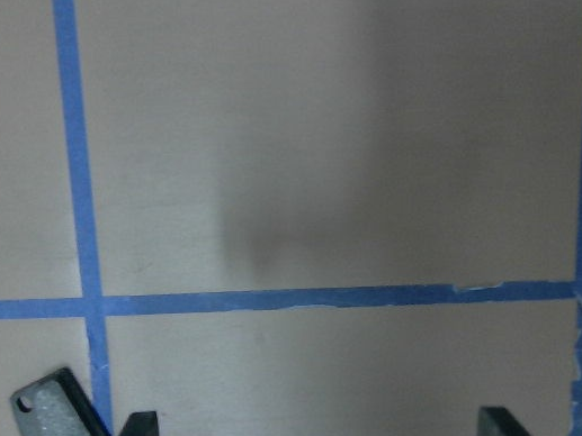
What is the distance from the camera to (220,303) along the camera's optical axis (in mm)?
255

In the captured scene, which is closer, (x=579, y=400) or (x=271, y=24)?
(x=271, y=24)

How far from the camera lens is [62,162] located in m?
0.246

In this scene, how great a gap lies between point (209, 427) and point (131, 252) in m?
0.099

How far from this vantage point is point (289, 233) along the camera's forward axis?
251 mm

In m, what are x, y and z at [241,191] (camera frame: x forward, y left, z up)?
(0.248, 0.024, 0.013)

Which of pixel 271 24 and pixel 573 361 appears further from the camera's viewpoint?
pixel 573 361

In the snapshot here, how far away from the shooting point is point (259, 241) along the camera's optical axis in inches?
9.89

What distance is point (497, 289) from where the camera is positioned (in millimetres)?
254

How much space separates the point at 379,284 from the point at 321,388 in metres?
0.061

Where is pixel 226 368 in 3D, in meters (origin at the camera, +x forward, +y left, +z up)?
(0.260, 0.032, -0.076)

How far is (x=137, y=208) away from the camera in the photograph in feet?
0.816

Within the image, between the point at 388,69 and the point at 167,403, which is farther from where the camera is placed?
the point at 167,403

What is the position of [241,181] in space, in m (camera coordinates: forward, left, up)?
(0.247, 0.024, 0.017)

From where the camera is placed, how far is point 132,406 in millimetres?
263

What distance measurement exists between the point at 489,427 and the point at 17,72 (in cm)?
24.0

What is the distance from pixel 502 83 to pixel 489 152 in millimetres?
31

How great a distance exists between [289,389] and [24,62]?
20.2 cm

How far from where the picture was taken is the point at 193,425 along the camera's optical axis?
264 millimetres

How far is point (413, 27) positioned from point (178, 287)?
16.3 centimetres

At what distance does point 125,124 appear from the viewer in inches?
9.59
